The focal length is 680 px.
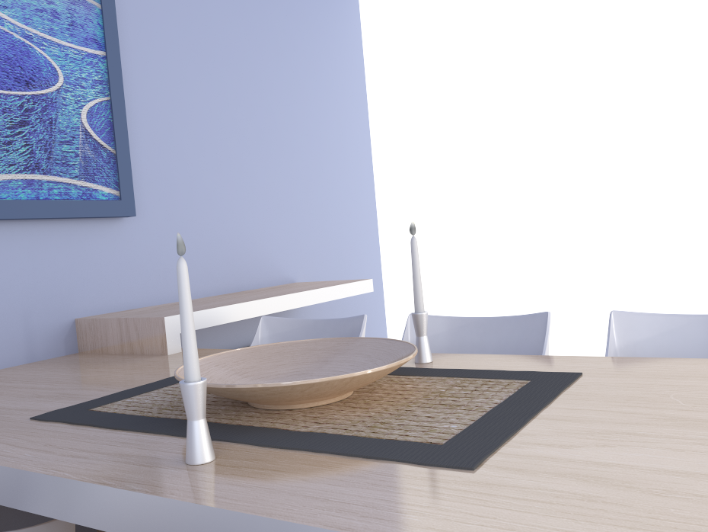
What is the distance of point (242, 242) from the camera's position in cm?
315

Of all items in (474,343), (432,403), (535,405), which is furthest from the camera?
(474,343)

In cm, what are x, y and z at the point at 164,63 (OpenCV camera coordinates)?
(-79, -84, 281)

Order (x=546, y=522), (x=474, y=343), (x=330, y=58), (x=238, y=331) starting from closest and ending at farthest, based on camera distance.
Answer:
(x=546, y=522), (x=474, y=343), (x=238, y=331), (x=330, y=58)

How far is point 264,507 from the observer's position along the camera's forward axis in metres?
0.82

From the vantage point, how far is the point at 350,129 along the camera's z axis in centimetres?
400

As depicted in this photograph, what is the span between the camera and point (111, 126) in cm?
248

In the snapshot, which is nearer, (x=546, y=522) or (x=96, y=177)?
(x=546, y=522)

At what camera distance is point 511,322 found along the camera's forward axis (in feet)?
6.38

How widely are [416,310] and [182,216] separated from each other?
152cm

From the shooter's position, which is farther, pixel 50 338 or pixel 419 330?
pixel 50 338

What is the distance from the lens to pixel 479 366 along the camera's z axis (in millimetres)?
1546

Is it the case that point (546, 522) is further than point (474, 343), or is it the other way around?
point (474, 343)

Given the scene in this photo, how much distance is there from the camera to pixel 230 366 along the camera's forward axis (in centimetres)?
150

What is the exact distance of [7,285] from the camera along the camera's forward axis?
219cm

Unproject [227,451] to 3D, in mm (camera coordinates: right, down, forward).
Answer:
(-199, 291, 1060)

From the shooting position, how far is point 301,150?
3584 mm

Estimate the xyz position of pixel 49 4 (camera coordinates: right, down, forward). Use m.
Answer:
(-1.04, -0.89, 2.29)

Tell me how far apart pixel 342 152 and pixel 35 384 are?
2.44 meters

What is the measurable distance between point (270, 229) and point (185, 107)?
74cm

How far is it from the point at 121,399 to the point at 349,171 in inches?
104

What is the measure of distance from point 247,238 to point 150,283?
2.02ft

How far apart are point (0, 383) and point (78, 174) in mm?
802
